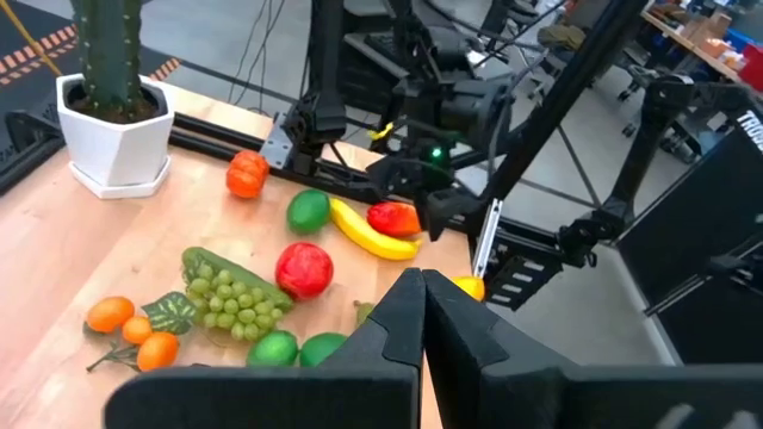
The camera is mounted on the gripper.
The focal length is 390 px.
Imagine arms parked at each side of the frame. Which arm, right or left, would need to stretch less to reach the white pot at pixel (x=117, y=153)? left
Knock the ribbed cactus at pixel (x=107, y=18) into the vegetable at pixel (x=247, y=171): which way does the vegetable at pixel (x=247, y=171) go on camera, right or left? right
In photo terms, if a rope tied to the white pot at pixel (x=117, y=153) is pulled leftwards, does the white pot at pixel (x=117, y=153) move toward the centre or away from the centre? away from the centre
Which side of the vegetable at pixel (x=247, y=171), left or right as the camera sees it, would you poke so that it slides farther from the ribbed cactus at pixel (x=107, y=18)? left
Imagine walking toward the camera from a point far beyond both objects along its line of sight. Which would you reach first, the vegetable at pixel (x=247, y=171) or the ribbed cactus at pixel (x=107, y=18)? the vegetable
